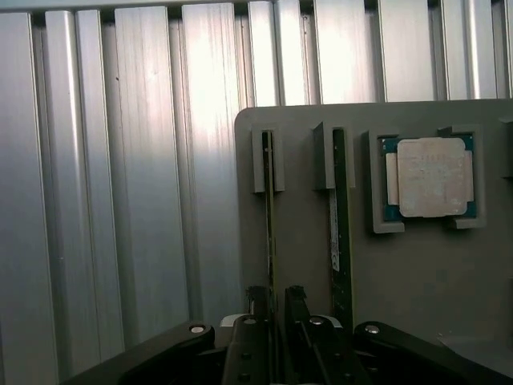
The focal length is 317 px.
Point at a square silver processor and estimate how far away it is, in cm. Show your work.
Position in the image: (430, 177)
Edge pixels: (431, 138), (434, 217)
Apparent size = √((434 − 431)² + (217 − 138)²) = 79 px
Physical size ≈ 4.3 cm
Distance = focal length × physical size / apparent size = 317 × 4.3 / 79 = 17.3 cm
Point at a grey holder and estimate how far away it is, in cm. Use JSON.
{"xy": [418, 273], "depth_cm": 18.4}
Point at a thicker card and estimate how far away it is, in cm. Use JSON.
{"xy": [342, 241], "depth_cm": 16.3}
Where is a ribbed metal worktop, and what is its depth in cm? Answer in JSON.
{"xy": [143, 177], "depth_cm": 18.7}
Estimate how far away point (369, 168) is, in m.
0.174
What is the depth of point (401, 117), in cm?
18.5
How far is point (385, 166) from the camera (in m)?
0.173
